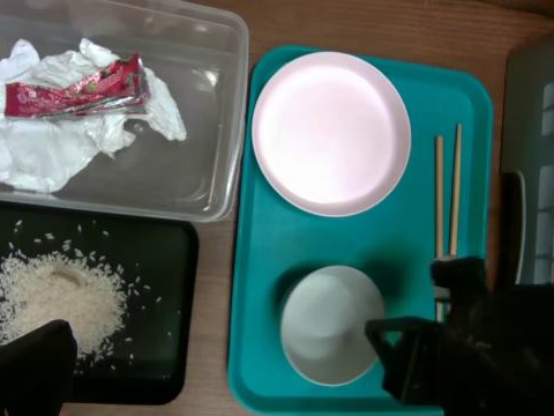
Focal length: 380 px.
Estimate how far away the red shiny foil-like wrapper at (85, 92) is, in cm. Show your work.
Physical size: about 13.1 cm
Opposite edges: (5, 110), (144, 79)
Size in pixels = sqrt((144 - 5)^2 + (110 - 79)^2) = 142 px
Depth = focal length * physical size / size in pixels = 380 * 13.1 / 142 = 35.1 cm
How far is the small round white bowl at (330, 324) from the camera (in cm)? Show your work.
Physical size: about 12.6 cm
Opposite edges: (332, 266), (332, 385)
Size in pixels = 385 - 266 = 119 px
Depth = focal length * physical size / size in pixels = 380 * 12.6 / 119 = 40.2 cm
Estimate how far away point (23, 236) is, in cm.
38.6
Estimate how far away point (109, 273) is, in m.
0.399
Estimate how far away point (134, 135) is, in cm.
40.1
